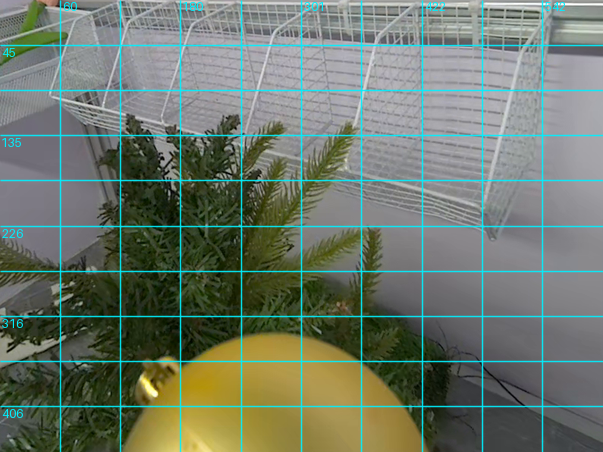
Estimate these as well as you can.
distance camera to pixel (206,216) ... 0.26m
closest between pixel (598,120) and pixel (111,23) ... pixel (598,120)
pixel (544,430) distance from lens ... 0.56m
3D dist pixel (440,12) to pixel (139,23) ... 0.42m
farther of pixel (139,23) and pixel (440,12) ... pixel (139,23)
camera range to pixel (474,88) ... 0.47m
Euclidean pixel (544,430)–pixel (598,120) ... 0.31m
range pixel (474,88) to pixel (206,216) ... 0.31m
